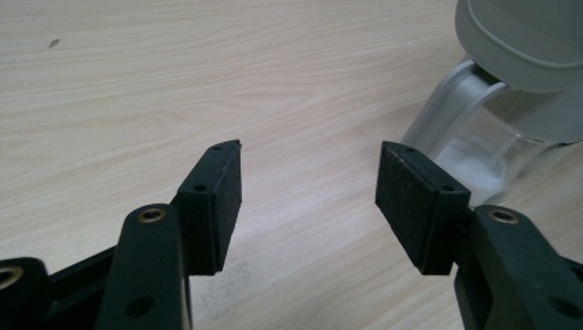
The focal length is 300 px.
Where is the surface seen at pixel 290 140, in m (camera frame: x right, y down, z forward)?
(-0.001, -0.018, 0.225)

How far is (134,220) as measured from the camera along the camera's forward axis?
7.1 centimetres

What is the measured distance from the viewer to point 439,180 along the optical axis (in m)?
0.08

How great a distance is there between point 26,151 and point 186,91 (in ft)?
0.37

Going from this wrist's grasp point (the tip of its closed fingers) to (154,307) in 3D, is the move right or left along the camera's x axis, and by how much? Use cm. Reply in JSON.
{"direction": "left", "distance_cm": 3.2}

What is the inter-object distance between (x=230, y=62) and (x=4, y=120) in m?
0.17

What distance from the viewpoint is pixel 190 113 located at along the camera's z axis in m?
0.23

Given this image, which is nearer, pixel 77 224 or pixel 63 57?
pixel 77 224

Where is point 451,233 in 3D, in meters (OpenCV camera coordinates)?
(0.043, 0.018, 0.080)

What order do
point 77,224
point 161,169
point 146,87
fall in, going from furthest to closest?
point 146,87 → point 161,169 → point 77,224

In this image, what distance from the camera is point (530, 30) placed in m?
0.12

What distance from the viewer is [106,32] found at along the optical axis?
0.29 meters

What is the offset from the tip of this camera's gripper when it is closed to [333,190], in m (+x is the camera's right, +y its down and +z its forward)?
(0.018, 0.015, 0.089)

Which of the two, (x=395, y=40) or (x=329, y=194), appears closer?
(x=329, y=194)

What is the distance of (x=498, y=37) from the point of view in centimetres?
13.2

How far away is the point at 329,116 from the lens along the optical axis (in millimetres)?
250

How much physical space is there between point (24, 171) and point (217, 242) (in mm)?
171

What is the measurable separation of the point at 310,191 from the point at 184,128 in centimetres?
10.3

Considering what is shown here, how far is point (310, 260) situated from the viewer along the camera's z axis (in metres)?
0.17

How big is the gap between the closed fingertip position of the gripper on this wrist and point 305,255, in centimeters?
7.4

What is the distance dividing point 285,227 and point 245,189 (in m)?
0.04

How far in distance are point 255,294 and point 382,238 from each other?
0.272ft

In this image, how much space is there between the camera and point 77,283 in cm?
6.5

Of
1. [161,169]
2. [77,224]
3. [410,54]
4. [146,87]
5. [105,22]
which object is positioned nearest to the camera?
[77,224]

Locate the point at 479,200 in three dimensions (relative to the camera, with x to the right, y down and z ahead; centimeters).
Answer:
(12.5, 2.3, 19.8)

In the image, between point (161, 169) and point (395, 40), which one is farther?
point (395, 40)

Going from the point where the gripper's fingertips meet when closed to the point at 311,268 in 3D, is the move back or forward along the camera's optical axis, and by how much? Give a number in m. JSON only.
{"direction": "forward", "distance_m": 0.051}
